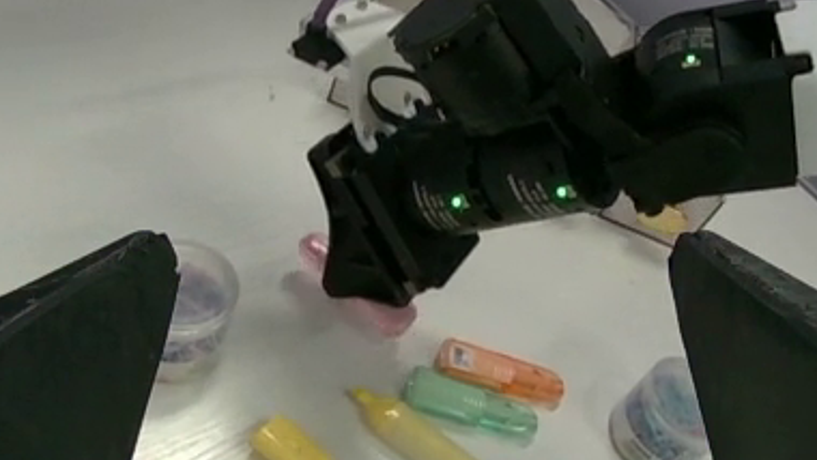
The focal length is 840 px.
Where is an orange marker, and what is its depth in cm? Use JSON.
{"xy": [474, 364], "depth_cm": 52.0}
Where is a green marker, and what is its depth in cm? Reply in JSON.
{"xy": [439, 396], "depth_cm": 49.7}
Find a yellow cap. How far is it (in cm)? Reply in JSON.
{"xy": [282, 443], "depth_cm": 43.7}
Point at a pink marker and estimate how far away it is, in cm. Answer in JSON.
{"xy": [388, 321], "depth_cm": 52.2}
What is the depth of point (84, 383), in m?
0.116
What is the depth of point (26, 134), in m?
0.532
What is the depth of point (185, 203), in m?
0.542
